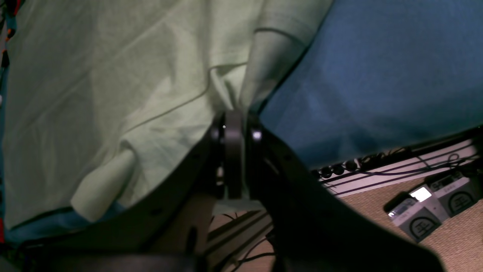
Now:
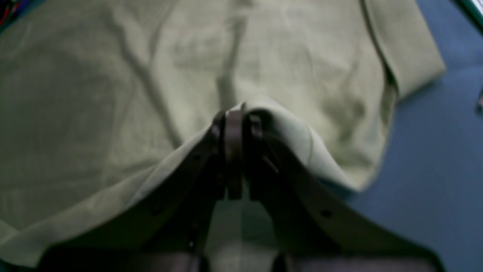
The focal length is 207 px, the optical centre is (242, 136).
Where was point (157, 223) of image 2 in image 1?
on the gripper
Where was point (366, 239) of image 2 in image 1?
on the gripper
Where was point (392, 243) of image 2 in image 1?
on the gripper
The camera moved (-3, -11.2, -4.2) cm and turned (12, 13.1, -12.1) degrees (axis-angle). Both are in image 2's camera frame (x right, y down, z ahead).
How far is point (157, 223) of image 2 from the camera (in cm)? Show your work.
Same point in image 1: it moves with the camera, so can't triangulate
Estimated depth ~ 5.2 cm
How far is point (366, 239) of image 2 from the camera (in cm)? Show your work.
Same point in image 1: it moves with the camera, so can't triangulate
Estimated depth ~ 4.9 cm
